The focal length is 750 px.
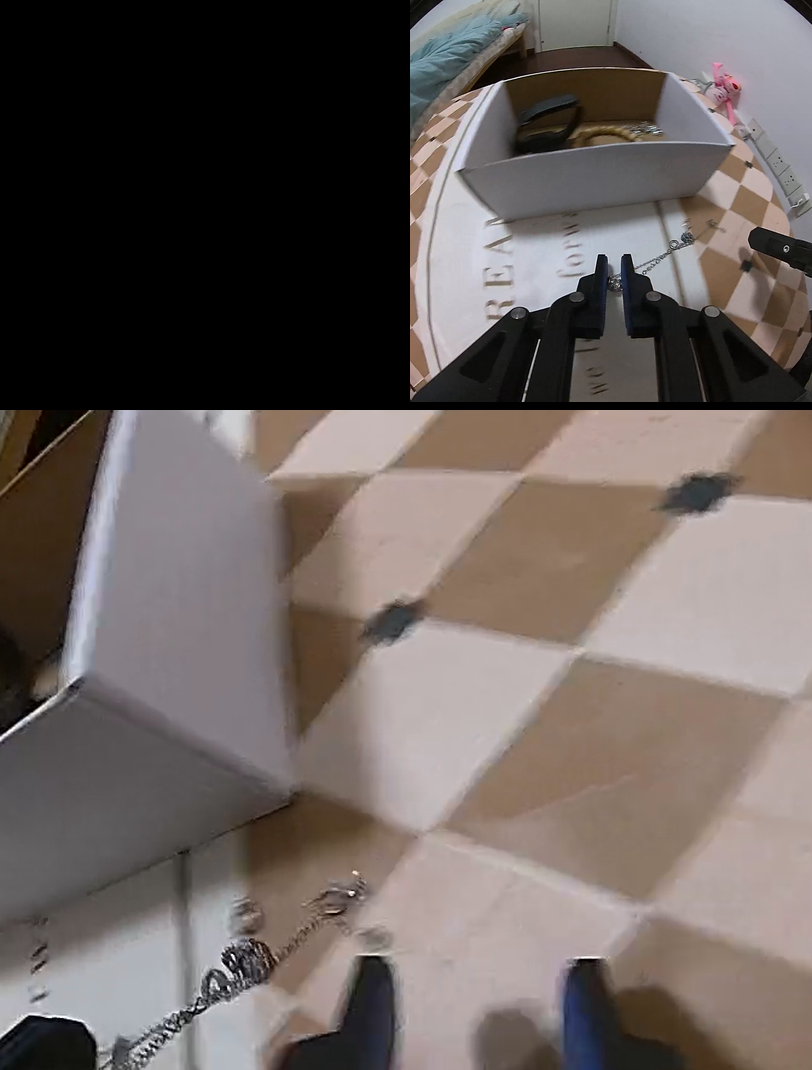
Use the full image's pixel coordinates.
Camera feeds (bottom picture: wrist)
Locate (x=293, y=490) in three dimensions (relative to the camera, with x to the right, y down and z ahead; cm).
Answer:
(-4.0, -8.6, 24.6)

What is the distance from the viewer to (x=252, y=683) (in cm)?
19.0

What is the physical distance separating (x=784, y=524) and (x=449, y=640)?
0.281ft

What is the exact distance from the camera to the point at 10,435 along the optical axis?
2.649 feet

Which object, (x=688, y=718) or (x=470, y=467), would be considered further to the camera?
(x=470, y=467)

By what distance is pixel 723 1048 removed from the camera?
11.6cm

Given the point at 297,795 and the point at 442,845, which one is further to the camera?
the point at 297,795

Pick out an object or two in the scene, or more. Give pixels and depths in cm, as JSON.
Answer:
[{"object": "box", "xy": [192, 598], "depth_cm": 17.6}]

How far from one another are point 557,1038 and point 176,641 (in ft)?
0.389

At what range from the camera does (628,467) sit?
177mm

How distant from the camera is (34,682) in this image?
0.290 metres

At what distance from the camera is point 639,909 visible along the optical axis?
0.134 m

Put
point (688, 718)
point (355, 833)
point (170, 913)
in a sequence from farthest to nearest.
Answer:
point (170, 913) > point (355, 833) > point (688, 718)

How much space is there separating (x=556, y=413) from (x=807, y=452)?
7.4cm

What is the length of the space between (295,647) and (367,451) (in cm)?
7.4

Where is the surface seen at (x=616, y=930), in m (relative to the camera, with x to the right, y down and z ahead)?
(0.040, 0.036, 0.135)

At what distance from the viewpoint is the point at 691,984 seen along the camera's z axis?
0.405ft

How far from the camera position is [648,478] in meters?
0.172
